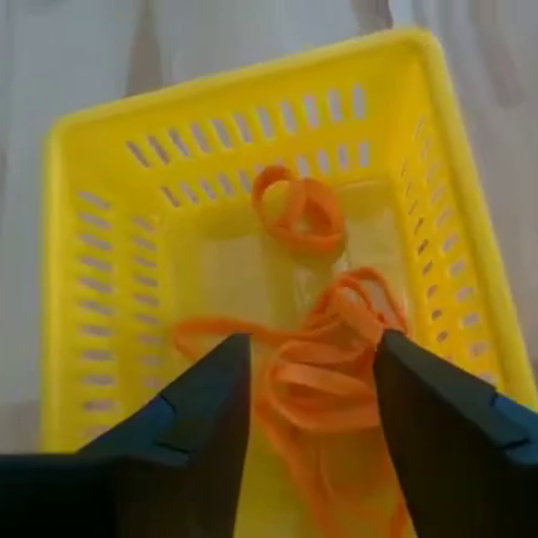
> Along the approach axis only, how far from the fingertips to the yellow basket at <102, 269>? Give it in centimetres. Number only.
4.3
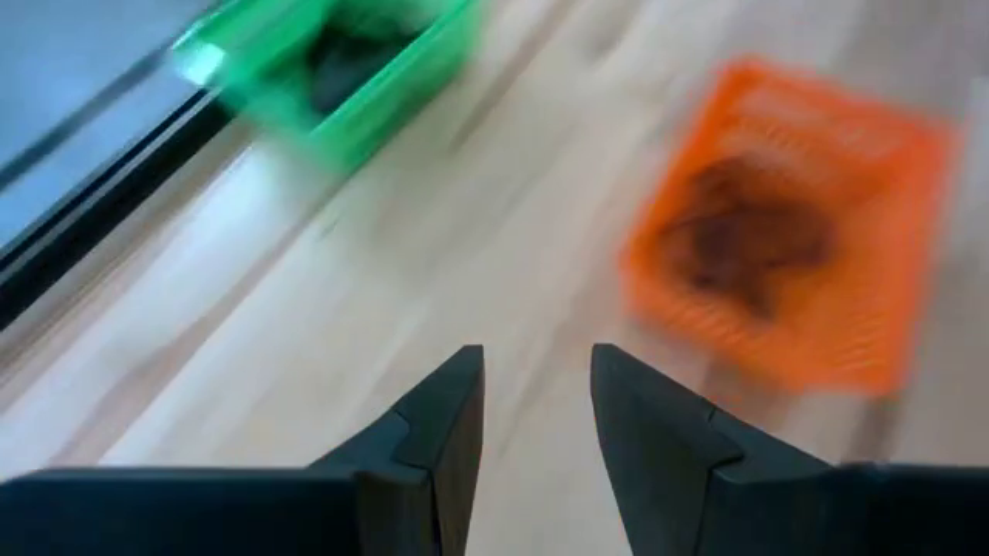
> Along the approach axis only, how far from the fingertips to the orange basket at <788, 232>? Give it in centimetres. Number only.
17.4
